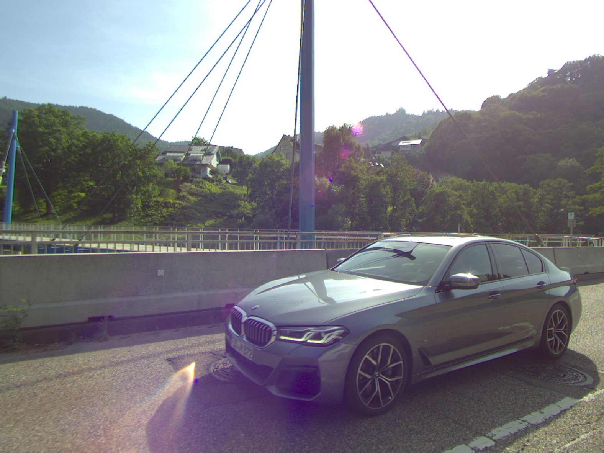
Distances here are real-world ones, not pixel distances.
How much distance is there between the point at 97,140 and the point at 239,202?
93.0 feet

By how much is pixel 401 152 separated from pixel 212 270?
7852 cm

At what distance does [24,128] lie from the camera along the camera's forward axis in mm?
57321

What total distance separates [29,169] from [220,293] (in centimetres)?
6484

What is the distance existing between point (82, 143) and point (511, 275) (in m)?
69.6

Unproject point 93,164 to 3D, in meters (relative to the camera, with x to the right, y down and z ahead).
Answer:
(-32.96, -9.49, 58.85)

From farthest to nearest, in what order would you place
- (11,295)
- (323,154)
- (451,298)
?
(323,154)
(11,295)
(451,298)

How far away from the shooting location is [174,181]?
78.5m

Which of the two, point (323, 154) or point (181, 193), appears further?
point (323, 154)

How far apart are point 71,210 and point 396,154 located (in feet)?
206

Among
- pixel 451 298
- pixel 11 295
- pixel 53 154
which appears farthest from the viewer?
pixel 53 154

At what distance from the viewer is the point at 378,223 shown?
7566 cm

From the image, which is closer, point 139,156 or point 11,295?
point 11,295

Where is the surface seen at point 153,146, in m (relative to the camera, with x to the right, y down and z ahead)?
(-25.94, -13.44, 65.36)

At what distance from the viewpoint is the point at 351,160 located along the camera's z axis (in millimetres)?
69987

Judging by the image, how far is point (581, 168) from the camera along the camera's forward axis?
49.3m

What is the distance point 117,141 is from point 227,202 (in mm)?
24181

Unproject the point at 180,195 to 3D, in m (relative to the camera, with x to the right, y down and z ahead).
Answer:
(-23.55, -5.78, 72.70)

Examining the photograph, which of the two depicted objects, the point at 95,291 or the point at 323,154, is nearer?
the point at 95,291

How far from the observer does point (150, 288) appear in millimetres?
5577

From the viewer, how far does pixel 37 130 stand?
187ft

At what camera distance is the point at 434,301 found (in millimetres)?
3475

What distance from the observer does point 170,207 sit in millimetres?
67854
